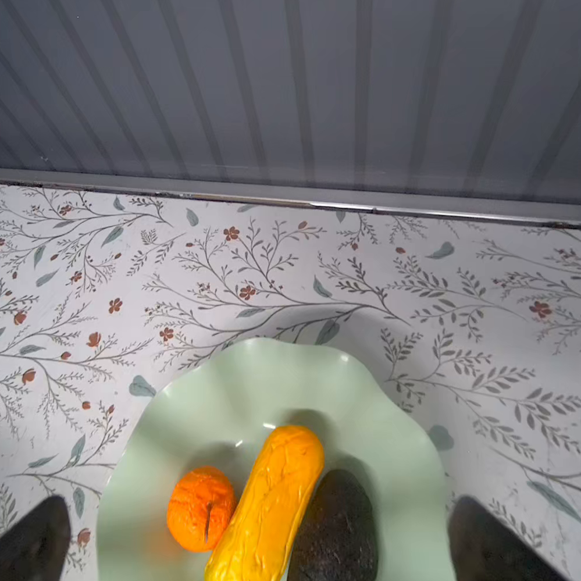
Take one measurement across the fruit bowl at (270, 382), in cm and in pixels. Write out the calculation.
Physical size ≈ 22.6 cm
Edges: (103, 495), (447, 495)
Size in the image = 447 - 103 = 344 px
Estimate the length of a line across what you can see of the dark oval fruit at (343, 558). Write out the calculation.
Physical size ≈ 5.2 cm
Edges: (293, 546), (376, 566)
Size in the image = sqrt((376 - 293)^2 + (566 - 546)^2) = 85 px
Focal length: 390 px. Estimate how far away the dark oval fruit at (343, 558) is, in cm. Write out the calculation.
Depth = focal length * physical size / size in the image = 390 * 5.2 / 85 = 23.9 cm
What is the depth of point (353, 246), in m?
0.397
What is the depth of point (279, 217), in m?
0.433
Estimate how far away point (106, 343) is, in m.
0.404
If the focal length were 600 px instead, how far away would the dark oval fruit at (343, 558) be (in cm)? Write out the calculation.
Depth = focal length * physical size / size in the image = 600 * 5.2 / 85 = 36.7 cm
